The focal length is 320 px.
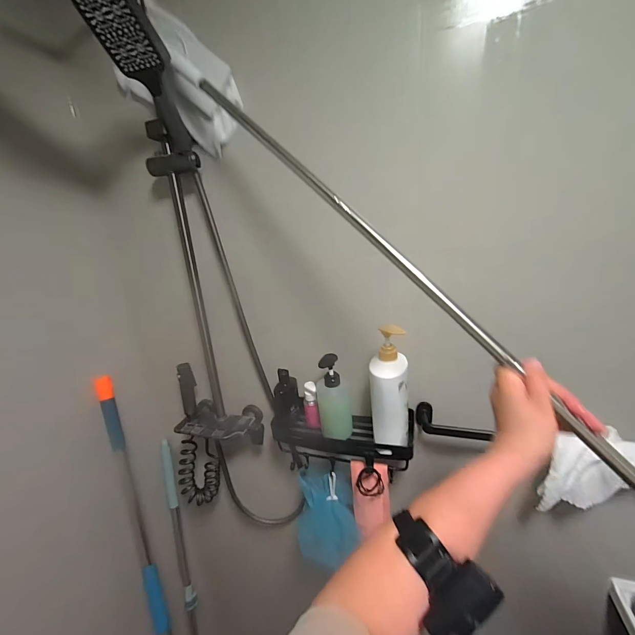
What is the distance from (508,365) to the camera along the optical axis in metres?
0.381

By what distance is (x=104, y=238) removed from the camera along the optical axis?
0.829 metres

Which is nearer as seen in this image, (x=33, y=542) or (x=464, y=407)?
(x=464, y=407)

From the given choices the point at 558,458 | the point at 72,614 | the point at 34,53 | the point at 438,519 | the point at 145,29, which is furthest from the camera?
the point at 72,614

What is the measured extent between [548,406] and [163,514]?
1.102 metres

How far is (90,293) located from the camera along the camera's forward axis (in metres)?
0.824

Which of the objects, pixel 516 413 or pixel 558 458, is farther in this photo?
pixel 558 458

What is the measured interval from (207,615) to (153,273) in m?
1.245

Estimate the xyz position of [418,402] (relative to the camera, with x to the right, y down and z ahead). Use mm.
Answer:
(232, 197, 733)

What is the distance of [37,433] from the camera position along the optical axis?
83.5 cm

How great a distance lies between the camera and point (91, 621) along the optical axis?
85.1cm

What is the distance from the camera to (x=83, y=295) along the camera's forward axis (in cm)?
80.9

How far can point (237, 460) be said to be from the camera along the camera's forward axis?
92.2cm

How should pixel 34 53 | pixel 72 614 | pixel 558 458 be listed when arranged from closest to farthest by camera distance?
pixel 558 458 → pixel 34 53 → pixel 72 614

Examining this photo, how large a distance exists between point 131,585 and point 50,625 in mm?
188

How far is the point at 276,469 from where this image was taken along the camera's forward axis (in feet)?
3.043

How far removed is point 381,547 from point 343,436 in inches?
15.28

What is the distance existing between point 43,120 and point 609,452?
126.9cm

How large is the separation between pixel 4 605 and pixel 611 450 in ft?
3.929

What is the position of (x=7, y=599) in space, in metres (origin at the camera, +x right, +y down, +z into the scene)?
(-0.702, 0.640, 0.721)

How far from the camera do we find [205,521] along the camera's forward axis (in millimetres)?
1129

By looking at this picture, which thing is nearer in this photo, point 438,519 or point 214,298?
point 438,519

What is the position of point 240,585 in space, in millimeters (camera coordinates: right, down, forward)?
(-286, 1000, 1186)
